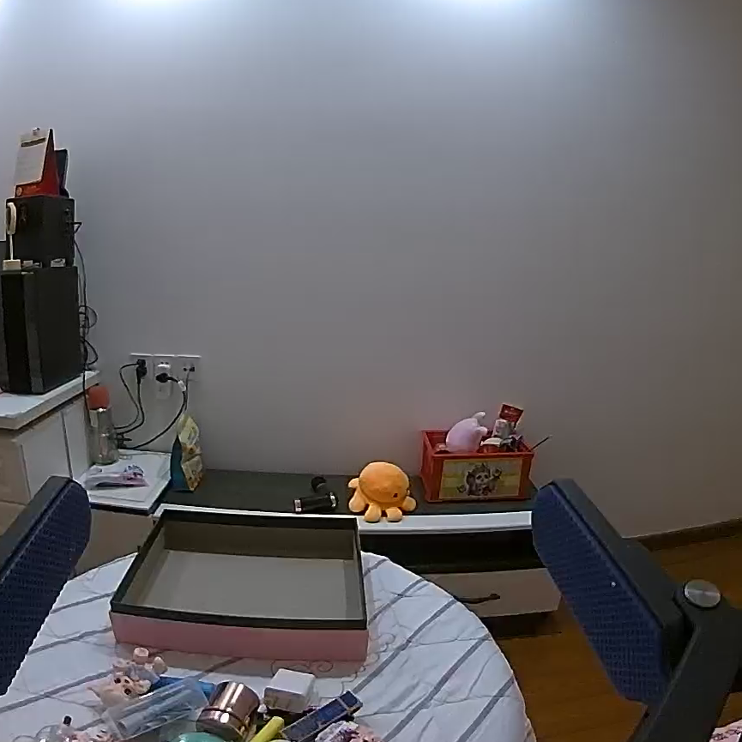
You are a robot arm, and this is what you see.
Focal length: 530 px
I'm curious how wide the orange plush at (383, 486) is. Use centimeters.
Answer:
Roughly 15.8 cm.
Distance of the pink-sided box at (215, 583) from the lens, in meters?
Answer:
Depth: 0.618 m.
